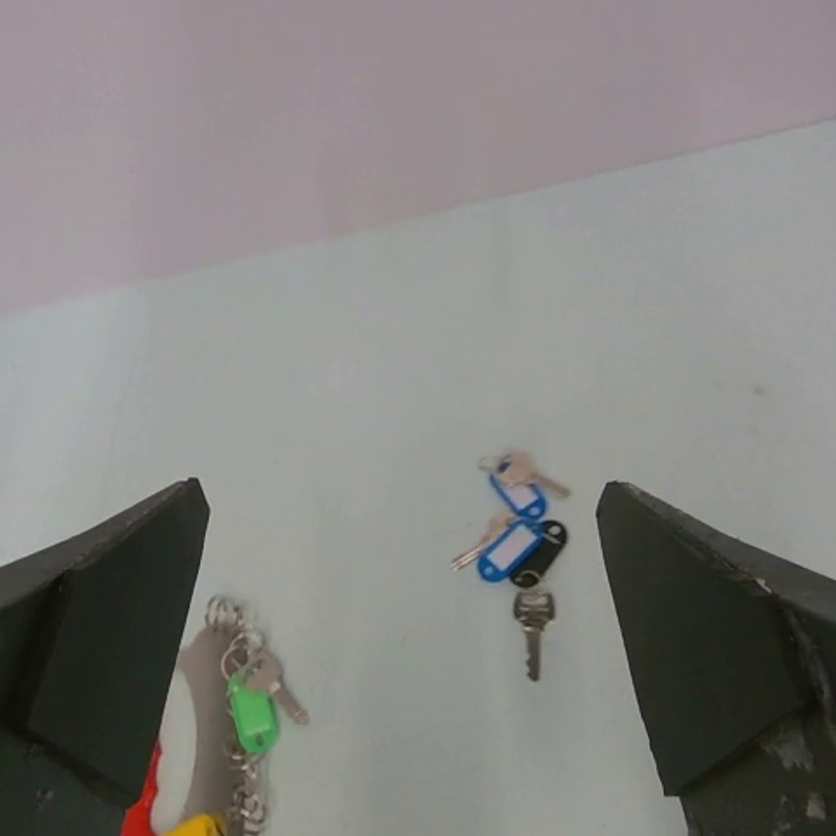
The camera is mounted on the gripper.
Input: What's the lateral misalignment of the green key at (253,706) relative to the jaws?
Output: Left 9.5 cm.
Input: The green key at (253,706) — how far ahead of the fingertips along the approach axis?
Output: 4.9 cm.
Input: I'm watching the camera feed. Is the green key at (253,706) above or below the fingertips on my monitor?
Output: Below.
